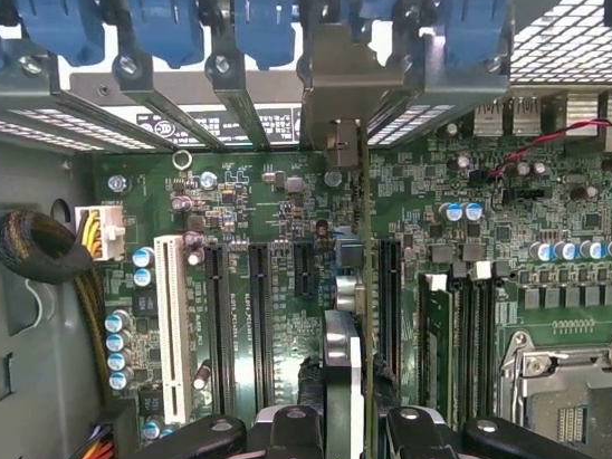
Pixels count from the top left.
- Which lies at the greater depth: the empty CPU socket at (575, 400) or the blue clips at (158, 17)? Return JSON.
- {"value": "empty CPU socket"}
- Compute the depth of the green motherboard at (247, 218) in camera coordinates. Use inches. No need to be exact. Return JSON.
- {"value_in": 8}
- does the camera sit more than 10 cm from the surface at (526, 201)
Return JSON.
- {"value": true}
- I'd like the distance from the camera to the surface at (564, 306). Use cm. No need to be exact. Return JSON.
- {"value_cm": 21}
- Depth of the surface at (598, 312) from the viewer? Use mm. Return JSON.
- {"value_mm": 214}
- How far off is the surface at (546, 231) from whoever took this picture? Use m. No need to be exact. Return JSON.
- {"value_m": 0.21}
